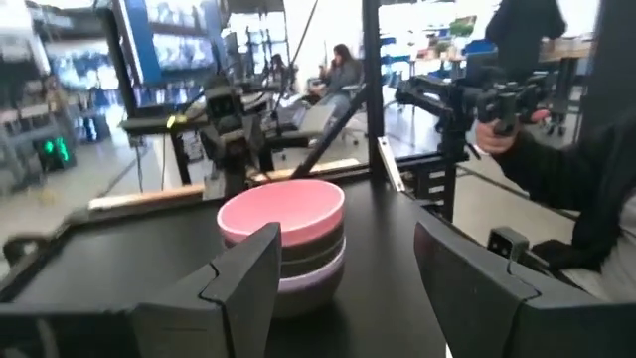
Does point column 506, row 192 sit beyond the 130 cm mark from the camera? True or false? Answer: true
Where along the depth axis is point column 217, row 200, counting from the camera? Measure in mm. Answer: 754
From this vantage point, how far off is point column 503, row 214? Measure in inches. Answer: 89.1
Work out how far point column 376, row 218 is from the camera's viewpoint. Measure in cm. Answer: 62.9
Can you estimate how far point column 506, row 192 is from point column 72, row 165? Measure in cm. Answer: 506.4
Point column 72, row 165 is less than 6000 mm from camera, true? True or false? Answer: true
